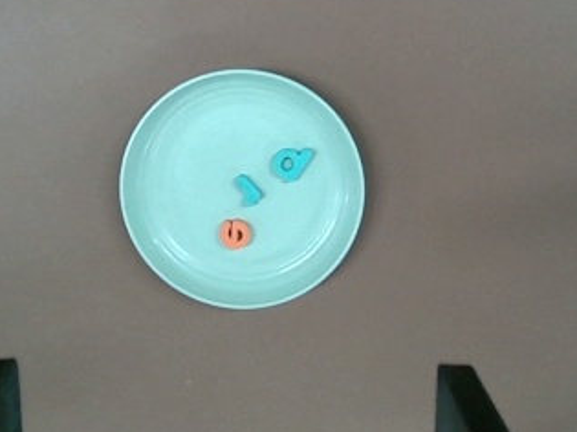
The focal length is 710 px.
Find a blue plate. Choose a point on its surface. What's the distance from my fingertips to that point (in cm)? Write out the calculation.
Where the fingertips would meet: at (234, 379), depth ≈ 16.4 cm
Blue plate: at (206, 151), depth ≈ 59.0 cm
Ahead = object depth − fingertip depth = 59.0 − 16.4 = 42.6 cm
Right of the fingertips ≈ -5.1 cm
Down from the fingertips ≈ -3.6 cm
Total distance = √(ahead² + right² + down²) = √(42.6² + (-5.1)² + (-3.6)²) = 43.1 cm
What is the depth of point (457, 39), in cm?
57.4
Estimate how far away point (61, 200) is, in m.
0.61
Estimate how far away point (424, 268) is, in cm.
60.1
